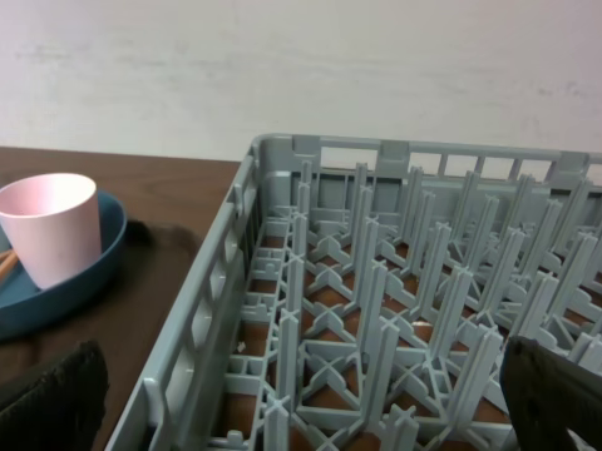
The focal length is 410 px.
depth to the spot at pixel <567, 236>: 16.0 in
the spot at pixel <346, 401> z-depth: 10.3 in
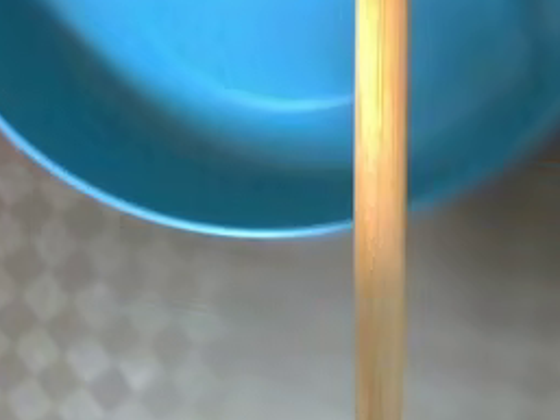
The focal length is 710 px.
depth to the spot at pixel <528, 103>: 7.2 in
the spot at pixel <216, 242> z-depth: 9.0 in
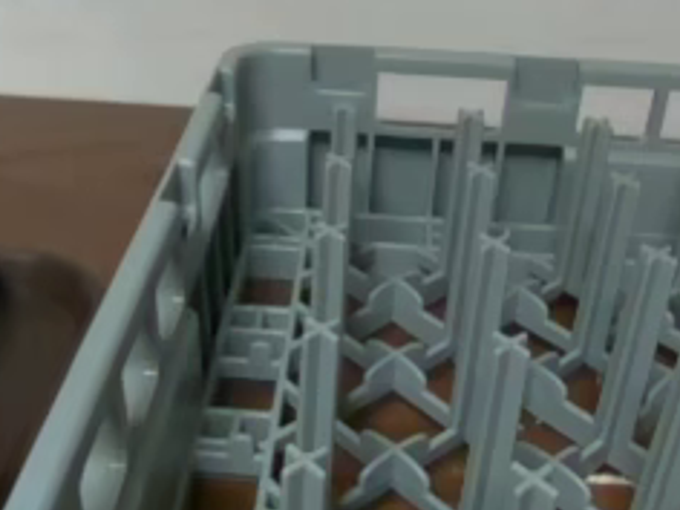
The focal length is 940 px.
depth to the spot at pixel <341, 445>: 13.0 in
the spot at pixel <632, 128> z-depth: 18.4 in
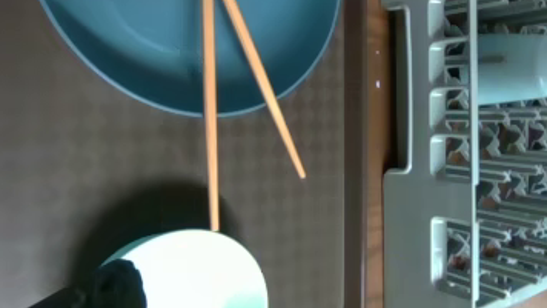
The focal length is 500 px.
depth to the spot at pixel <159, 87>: 13.0 in
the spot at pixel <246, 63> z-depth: 14.6 in
